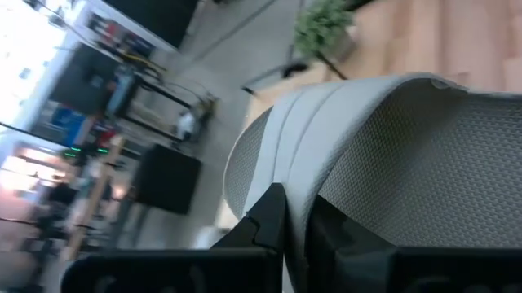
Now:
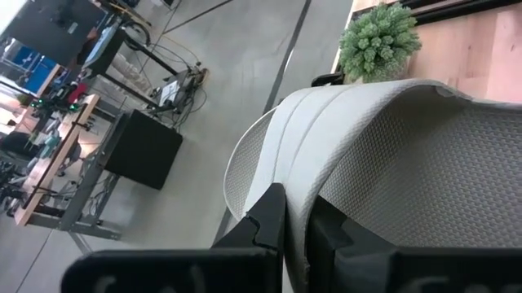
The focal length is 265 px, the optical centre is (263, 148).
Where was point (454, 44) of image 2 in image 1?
[386, 15]
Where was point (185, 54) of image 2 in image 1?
[196, 88]
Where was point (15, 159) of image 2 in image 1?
[59, 206]
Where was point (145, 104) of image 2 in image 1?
[167, 139]
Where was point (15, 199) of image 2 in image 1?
[58, 240]
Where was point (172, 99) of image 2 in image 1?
[190, 131]
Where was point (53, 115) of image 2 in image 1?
[87, 161]
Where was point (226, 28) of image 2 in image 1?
[230, 59]
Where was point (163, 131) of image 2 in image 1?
[183, 160]
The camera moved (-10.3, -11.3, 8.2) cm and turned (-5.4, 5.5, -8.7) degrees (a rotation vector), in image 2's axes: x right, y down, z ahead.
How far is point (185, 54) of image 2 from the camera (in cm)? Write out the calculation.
Match in image 1: (196, 88)
Lens distortion: small
With the camera's turn undone = (196, 88) rotated by (5.4, -5.5, 8.7) degrees = (178, 47)
Disparity in x = 178 − 185 = -7 px, too small to triangulate
Estimated depth ≈ 376.2 cm
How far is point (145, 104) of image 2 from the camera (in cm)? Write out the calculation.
Match in image 1: (167, 139)
Lens distortion: small
With the camera's turn undone = (167, 139) rotated by (5.4, -5.5, 8.7) degrees = (141, 96)
Disparity in y = 96 − 104 = -8 px, too small to triangulate
Estimated depth ≈ 331.7 cm
